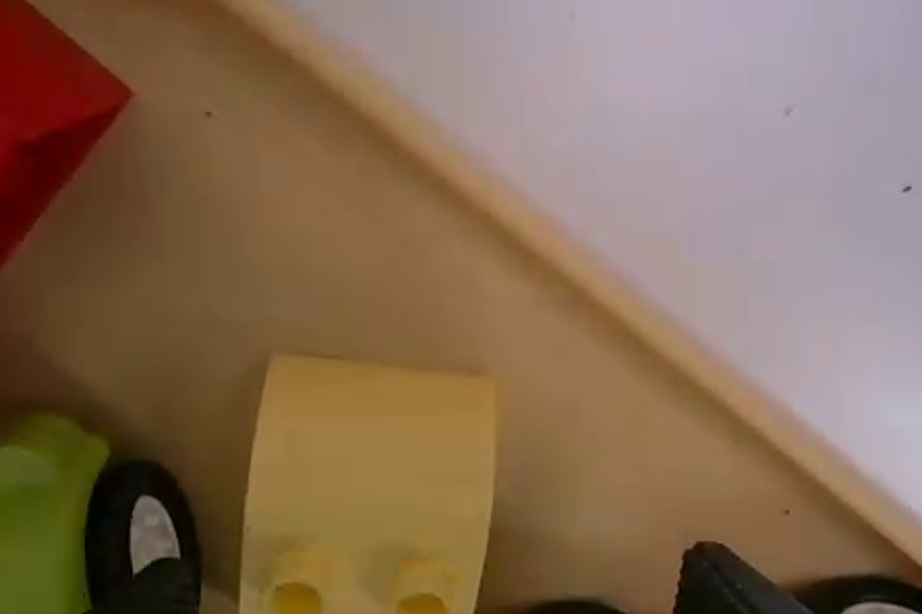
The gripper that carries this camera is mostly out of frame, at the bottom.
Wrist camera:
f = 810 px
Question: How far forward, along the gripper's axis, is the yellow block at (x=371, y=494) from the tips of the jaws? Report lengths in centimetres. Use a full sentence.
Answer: The yellow block at (x=371, y=494) lies ahead of the gripper tips, along the gripper axis, by 1.3 centimetres.

